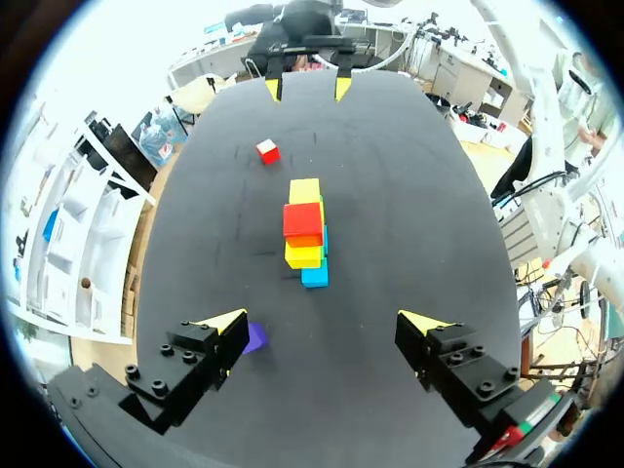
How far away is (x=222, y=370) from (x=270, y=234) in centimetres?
23.8

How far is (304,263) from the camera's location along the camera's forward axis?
0.628 ft

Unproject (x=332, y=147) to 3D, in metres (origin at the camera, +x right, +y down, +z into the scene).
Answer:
(0.022, -0.171, 0.360)

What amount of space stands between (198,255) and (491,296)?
1.563ft

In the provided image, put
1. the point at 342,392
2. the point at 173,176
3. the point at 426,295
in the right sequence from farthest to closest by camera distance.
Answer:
the point at 173,176 → the point at 426,295 → the point at 342,392

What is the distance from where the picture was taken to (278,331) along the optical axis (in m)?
0.241

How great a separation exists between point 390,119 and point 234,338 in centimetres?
49.0

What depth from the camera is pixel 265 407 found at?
198mm

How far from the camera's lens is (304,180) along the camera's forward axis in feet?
0.716

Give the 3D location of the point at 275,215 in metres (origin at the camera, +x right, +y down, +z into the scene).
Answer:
(-0.070, -0.034, 0.307)

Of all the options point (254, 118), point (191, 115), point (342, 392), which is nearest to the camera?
point (342, 392)

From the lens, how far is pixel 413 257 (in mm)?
270

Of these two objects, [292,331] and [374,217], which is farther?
[374,217]

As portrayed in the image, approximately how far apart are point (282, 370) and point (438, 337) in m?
0.224

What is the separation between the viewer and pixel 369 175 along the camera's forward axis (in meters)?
0.330

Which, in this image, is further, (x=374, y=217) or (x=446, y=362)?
(x=374, y=217)

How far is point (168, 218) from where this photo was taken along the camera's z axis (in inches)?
12.59

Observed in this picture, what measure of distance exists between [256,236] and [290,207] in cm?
14.1

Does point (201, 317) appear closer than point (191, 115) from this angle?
Yes

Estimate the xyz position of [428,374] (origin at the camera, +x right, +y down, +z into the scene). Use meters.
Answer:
(0.044, 0.056, 0.062)

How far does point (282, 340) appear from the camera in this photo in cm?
23.6

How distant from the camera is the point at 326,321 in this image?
244 mm

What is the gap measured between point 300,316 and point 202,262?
175mm
